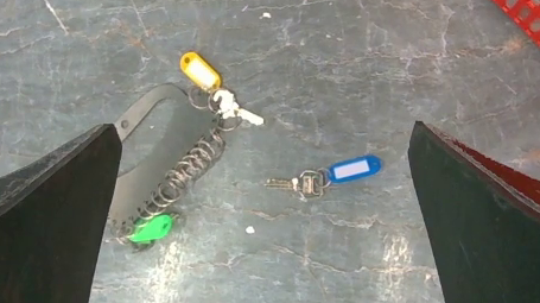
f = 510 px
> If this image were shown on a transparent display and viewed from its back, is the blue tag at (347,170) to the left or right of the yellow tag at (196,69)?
left
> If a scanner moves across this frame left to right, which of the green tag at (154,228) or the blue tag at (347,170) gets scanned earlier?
the green tag
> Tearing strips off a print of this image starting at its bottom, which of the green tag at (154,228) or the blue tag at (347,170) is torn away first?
the green tag
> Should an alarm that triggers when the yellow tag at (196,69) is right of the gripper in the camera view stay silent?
yes
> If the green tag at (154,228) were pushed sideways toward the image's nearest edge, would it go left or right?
left
